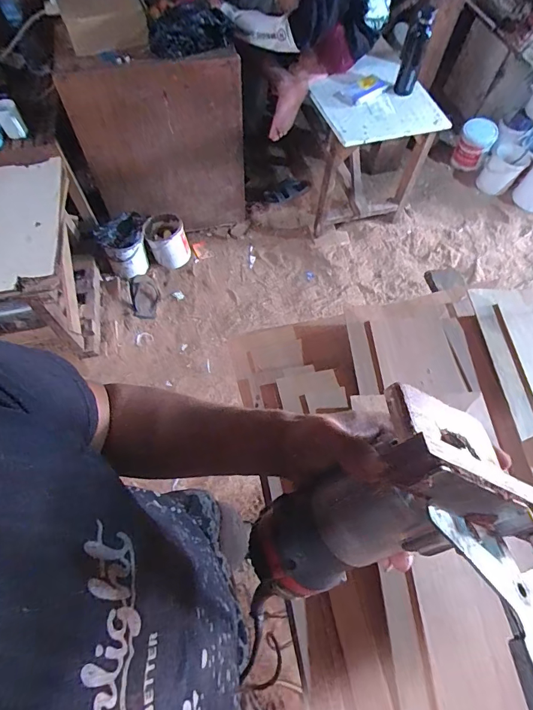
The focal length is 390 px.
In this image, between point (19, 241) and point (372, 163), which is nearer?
point (19, 241)

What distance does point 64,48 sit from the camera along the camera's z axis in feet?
3.820

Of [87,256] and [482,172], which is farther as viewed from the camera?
[482,172]

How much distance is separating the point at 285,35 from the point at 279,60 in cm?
12.8

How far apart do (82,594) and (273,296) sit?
1.645 meters

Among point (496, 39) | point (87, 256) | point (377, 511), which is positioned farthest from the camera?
point (496, 39)

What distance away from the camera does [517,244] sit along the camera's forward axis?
1.949m

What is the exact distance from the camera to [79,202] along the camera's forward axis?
146.6 centimetres

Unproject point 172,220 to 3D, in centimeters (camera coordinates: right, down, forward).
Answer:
(-40.6, -57.8, 167.9)

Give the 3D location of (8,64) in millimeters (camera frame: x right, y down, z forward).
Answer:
(-849, -955, 1283)

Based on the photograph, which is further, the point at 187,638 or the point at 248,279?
the point at 248,279

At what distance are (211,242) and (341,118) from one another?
765mm

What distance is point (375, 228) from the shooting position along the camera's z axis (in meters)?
1.951

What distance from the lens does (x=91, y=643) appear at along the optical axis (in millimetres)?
215

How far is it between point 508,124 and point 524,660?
98.00 inches

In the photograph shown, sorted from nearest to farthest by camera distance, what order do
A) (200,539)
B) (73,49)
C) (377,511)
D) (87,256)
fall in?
(377,511)
(200,539)
(73,49)
(87,256)

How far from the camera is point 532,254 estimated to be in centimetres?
194.2

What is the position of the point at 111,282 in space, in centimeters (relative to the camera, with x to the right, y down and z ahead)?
(-65.4, -30.5, 164.9)

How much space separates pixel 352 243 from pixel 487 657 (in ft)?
5.679

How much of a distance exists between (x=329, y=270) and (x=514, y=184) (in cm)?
105.6

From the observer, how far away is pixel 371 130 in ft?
4.643

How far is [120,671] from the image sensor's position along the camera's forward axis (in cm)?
23.2

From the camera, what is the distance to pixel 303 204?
1.975 metres
